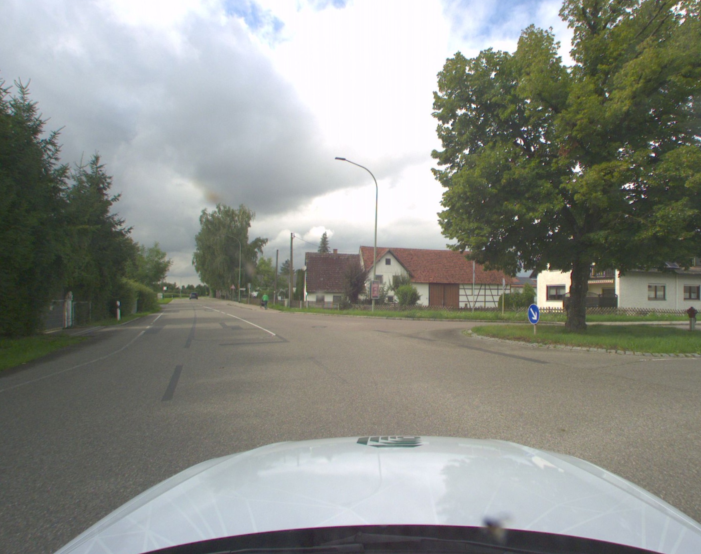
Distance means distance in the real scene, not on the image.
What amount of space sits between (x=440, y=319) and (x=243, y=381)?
56.2 feet

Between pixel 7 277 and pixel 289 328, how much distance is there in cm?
914

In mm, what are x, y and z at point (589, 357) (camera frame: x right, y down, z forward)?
(5412, 1794, 8256)

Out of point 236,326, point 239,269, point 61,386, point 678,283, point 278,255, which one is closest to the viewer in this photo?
point 61,386

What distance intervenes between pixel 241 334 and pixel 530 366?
34.9 ft

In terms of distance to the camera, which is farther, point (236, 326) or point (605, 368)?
point (236, 326)

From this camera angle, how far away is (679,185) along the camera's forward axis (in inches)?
366

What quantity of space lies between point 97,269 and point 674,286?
40.5 metres

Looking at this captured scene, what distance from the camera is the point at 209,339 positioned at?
13.5 metres

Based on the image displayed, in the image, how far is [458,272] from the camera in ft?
171

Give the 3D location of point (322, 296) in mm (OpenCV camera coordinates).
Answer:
(-3168, 2434, 48438)

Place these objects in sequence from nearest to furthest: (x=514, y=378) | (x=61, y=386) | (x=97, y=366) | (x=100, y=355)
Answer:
1. (x=514, y=378)
2. (x=61, y=386)
3. (x=97, y=366)
4. (x=100, y=355)

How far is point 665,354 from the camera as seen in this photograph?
8.51 m

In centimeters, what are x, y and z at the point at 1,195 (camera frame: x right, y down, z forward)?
(-922, -214, 1133)

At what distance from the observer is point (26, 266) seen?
13234 mm

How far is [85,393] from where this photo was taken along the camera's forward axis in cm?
638

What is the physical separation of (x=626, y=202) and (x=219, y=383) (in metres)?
14.3

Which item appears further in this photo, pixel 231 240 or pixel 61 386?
pixel 231 240

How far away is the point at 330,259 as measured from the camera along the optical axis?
52.2 metres

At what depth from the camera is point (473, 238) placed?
46.3ft

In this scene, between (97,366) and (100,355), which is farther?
(100,355)

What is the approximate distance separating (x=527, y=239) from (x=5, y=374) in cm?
1394

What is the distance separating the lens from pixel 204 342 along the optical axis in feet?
41.8
